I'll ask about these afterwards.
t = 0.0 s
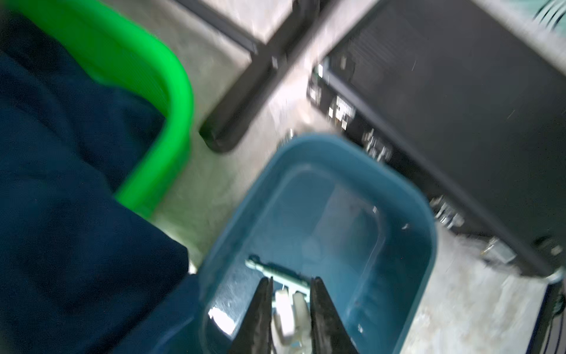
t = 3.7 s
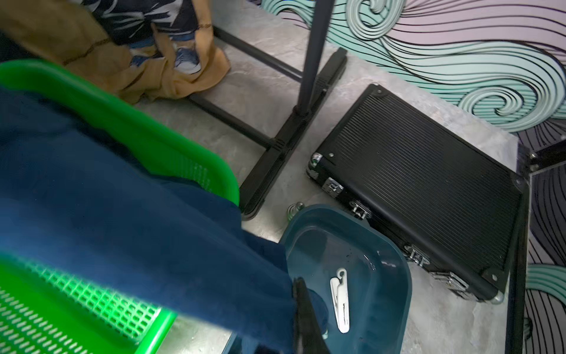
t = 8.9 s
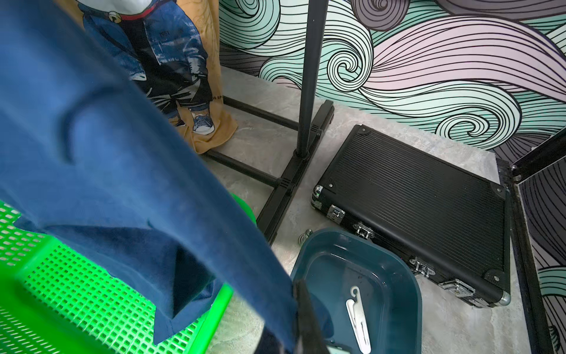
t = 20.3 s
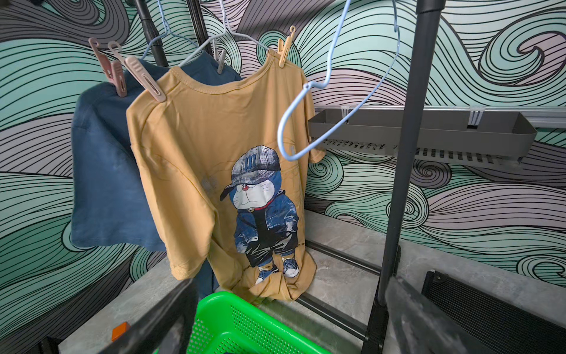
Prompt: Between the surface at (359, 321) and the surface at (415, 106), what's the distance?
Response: approx. 0.457 m

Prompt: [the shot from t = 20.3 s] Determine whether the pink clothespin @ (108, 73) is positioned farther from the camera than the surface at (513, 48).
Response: no

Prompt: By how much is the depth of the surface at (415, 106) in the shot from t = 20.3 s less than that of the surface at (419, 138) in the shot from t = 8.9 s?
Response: 0.243 m

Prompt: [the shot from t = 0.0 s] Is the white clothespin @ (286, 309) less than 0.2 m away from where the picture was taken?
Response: yes

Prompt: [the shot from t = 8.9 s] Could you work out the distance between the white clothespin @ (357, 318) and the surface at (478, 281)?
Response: approx. 0.171 m

